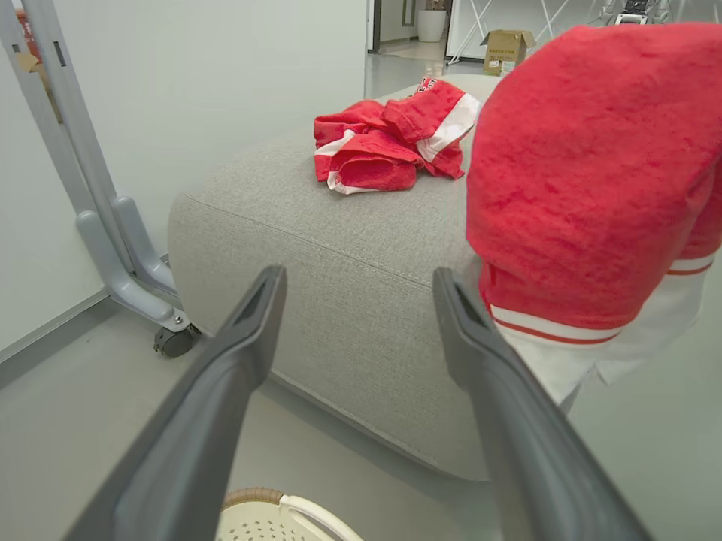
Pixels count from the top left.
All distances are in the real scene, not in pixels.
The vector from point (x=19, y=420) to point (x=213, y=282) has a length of 42.0 centimeters.
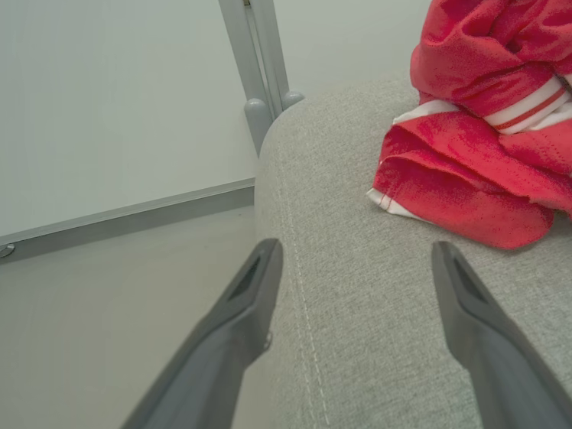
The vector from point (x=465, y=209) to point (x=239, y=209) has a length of 66.6 centimeters.
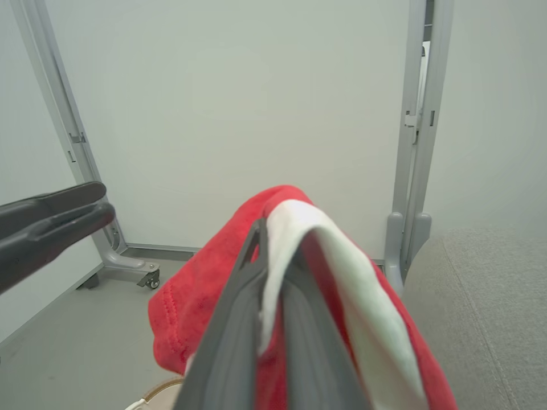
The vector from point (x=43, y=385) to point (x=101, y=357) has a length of 13.6 centimeters.
